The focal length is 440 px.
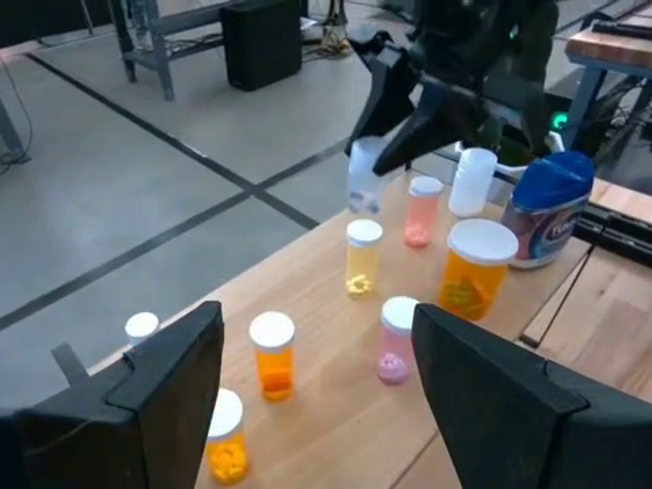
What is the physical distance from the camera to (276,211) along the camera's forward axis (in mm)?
2160

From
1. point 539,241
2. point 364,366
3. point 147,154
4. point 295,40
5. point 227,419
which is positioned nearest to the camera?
point 227,419

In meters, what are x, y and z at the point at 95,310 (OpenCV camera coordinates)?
(-0.898, 0.257, 1.635)

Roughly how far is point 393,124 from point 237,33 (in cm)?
319.9

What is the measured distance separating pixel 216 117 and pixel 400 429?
3.017 meters

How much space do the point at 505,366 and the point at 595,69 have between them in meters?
1.755

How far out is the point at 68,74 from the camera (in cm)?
374.9

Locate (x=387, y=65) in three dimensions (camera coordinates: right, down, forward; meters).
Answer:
(0.045, -0.132, 0.331)

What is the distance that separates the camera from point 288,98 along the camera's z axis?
3.269 meters

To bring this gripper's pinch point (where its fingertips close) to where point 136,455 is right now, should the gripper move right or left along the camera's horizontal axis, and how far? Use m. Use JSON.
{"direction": "left", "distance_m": 0.025}

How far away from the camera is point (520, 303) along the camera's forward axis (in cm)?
36.0

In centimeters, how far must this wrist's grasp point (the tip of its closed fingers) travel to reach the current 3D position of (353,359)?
21.6

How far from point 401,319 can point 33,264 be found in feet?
6.757

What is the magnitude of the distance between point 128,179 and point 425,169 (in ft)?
7.510

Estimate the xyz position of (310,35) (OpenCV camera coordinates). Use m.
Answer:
(-0.152, -1.941, 4.096)

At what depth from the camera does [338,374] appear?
30.6cm

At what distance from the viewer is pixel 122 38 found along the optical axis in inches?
132.09

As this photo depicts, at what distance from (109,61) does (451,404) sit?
467.5cm

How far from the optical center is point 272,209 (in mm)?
2170

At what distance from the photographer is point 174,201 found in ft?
7.269

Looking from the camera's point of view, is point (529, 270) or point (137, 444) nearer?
point (137, 444)

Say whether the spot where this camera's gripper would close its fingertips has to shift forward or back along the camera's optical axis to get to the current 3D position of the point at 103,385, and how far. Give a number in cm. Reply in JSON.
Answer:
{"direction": "back", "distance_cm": 4.8}

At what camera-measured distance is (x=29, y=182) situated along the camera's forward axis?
233.9 centimetres

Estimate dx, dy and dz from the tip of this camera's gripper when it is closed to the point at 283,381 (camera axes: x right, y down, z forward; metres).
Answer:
(-0.028, 0.068, 0.170)

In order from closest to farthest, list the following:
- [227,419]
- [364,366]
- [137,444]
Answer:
[137,444]
[227,419]
[364,366]

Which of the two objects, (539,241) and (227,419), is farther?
(539,241)

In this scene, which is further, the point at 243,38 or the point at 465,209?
the point at 243,38
